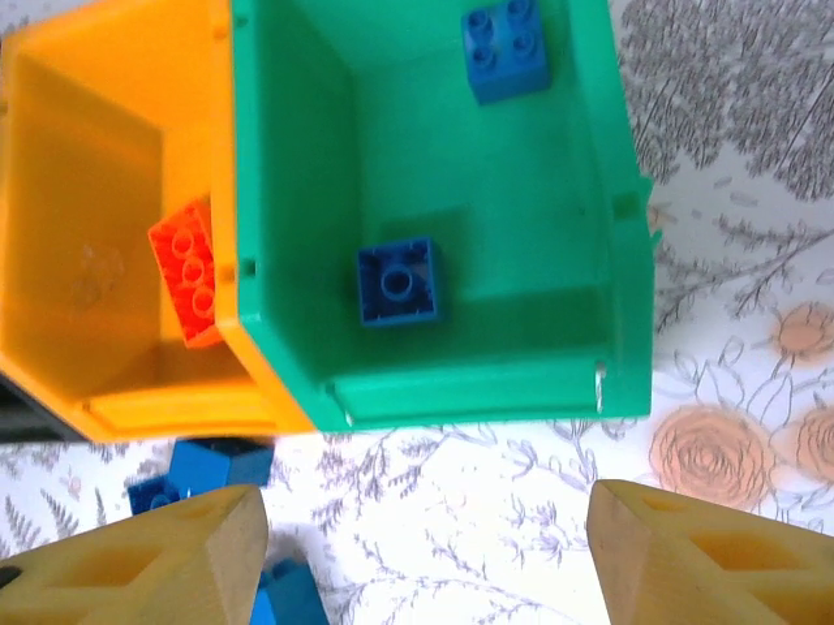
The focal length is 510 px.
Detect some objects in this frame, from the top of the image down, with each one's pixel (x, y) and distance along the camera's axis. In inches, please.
1. blue toy brick: [506, 52], 8.0 in
2. orange plastic bin: [117, 115], 10.1 in
3. green plastic bin: [360, 123], 9.5 in
4. red toy brick: [180, 242], 9.6 in
5. blue toy brick: [398, 281], 8.1 in
6. blue toy brick: [198, 466], 8.6 in
7. blue toy brick: [288, 594], 8.3 in

